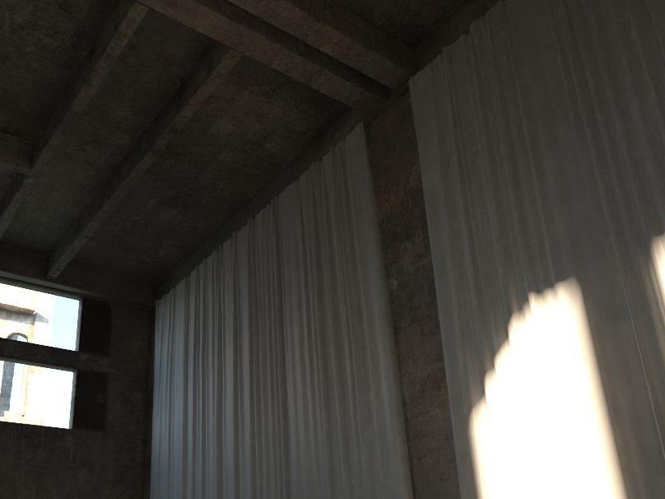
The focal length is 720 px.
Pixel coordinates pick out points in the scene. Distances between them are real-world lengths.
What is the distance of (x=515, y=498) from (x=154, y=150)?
8301mm

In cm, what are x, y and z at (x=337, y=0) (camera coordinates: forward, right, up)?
(1081, 9, 351)

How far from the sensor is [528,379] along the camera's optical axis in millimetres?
7932

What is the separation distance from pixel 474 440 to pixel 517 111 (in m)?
4.12

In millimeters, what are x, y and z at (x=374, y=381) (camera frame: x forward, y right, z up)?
(9986, 582, -1847)

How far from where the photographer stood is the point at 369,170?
37.8 feet

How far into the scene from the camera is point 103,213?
14.1 m

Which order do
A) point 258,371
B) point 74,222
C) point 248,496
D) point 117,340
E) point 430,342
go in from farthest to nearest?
point 117,340, point 74,222, point 258,371, point 248,496, point 430,342

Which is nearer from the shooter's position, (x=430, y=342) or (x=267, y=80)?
(x=430, y=342)

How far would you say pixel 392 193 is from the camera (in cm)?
1112

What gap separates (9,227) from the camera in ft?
50.2

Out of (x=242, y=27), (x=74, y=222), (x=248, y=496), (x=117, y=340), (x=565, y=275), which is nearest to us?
(x=565, y=275)

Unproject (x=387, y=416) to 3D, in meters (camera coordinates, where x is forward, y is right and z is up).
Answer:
(9.59, 0.74, -2.25)

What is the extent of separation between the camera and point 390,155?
1144cm

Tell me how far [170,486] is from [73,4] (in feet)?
28.9

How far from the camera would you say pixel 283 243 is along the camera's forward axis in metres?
13.1

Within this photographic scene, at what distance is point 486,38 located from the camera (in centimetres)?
1006

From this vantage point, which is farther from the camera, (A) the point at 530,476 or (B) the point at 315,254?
(B) the point at 315,254

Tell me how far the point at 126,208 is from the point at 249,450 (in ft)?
18.9

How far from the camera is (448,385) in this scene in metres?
8.83

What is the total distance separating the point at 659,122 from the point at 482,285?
265 centimetres

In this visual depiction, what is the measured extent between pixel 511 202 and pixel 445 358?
2076mm

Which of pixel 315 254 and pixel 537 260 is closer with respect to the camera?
pixel 537 260
